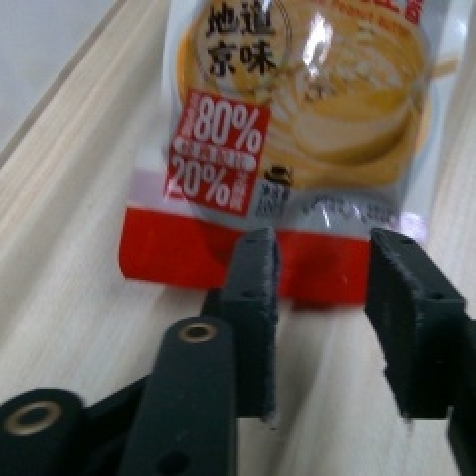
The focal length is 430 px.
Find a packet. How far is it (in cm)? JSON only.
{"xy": [308, 84], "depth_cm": 12.3}
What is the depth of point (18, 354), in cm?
11.9
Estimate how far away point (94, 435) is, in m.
0.061
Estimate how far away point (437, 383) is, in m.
0.075
